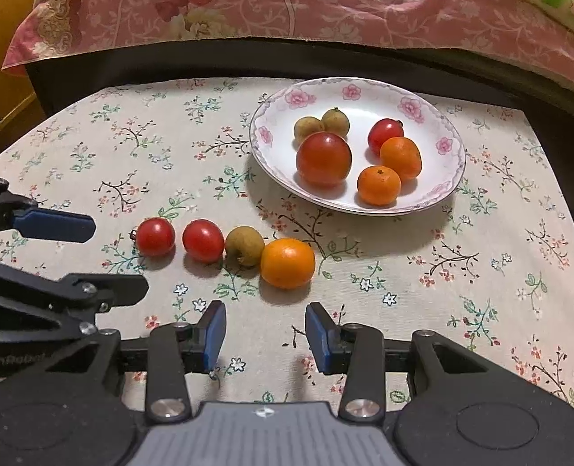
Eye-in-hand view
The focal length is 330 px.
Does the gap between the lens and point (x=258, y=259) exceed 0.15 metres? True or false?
true

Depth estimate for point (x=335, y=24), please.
approx. 0.314 metres

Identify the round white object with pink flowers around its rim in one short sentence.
It is a plate with a floral rim.

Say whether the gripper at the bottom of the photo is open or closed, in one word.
Open

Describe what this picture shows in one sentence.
A black robot gripper is over a table with a floral cloth, where small red, orange and olive-coloured round fruits sit in a row and on a flowered plate.

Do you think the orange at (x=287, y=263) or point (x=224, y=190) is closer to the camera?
the orange at (x=287, y=263)

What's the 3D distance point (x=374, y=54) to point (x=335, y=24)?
approx. 0.056 metres

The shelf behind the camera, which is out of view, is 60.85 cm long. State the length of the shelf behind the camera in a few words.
60.85 cm

